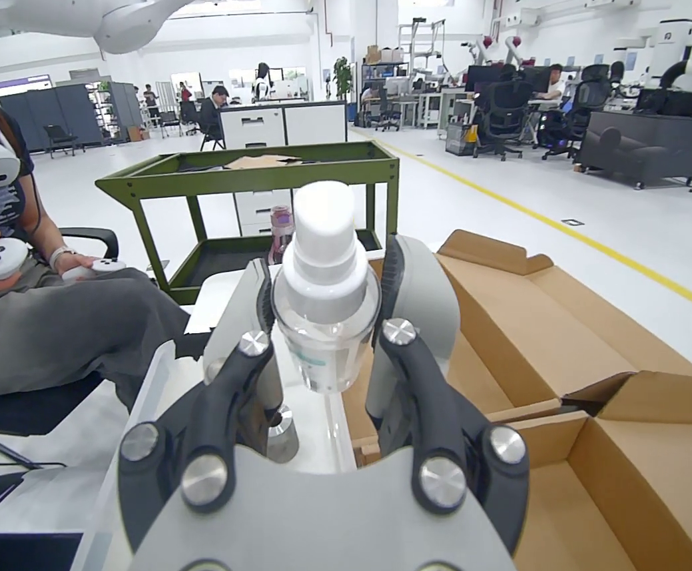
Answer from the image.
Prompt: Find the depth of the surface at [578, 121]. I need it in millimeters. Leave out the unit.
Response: 3537

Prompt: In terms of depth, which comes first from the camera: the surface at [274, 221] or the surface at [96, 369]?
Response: surface at [96, 369]

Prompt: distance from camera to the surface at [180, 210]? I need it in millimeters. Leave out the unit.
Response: 2928

